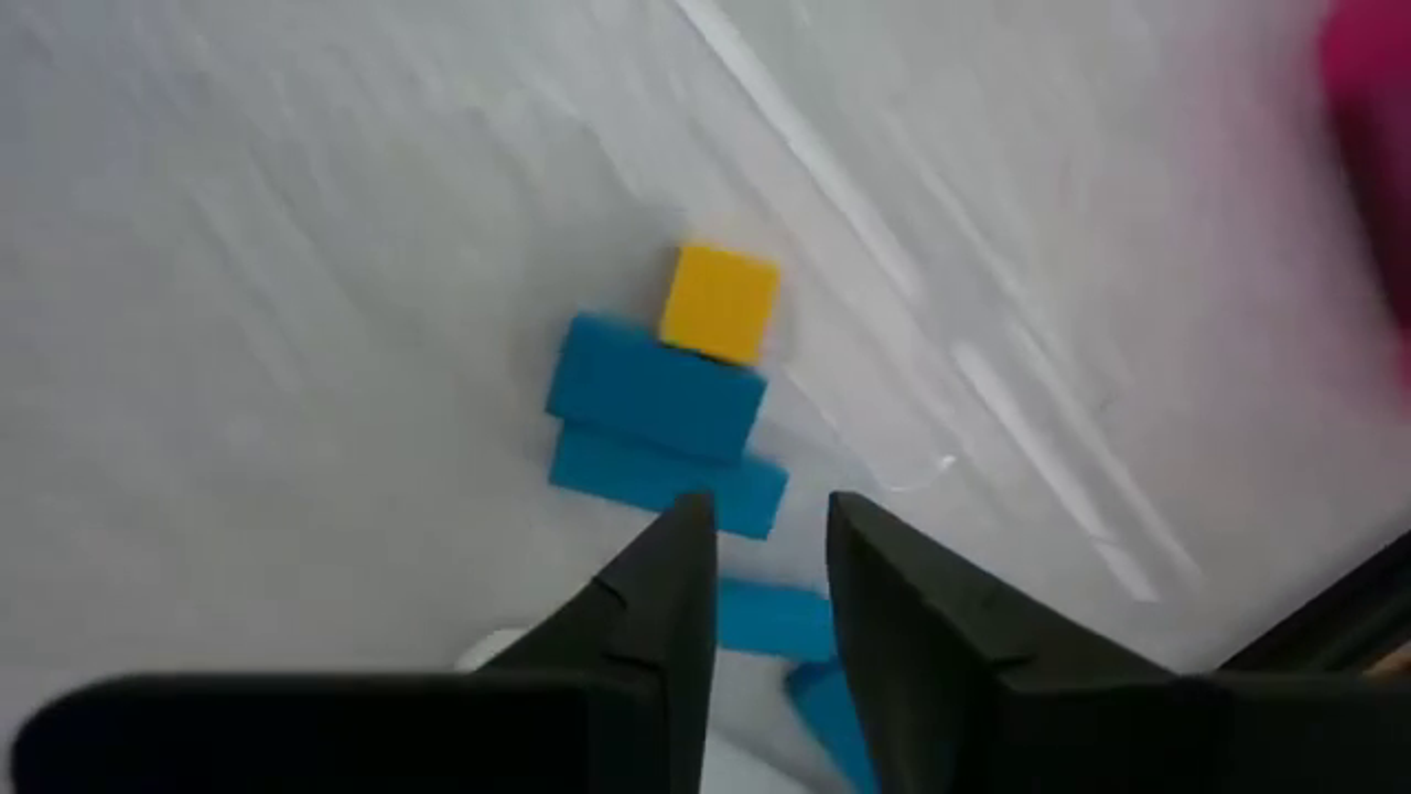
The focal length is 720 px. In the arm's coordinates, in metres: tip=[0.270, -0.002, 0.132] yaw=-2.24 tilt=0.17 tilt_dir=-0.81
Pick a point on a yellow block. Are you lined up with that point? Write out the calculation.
Yellow block: pixel (722, 298)
Going straight down, the gripper lands at: (734, 393)
Gap right in the picture: about -0.004 m
Gap up in the picture: about 0.029 m
Picture right, in the arm's axes = (cos(yaw), sin(yaw)) = (cos(-2.24), sin(-2.24)) = (-0.620, -0.784)
Picture up, in the arm's axes = (-sin(yaw), cos(yaw)) = (0.784, -0.620)
Move = gap right * picture right + gap up * picture up = -0.004 * (-0.620, -0.784) + 0.029 * (0.784, -0.620) = (0.025, -0.015) m
New position = tip + move = (0.270, -0.002) + (0.025, -0.015) = (0.295, -0.017) m
Length of the move = sqrt(0.025^2 + (-0.015)^2) = 0.029 m
Lined up (within 0.02 m)? 0.029 >= 0.02, so no
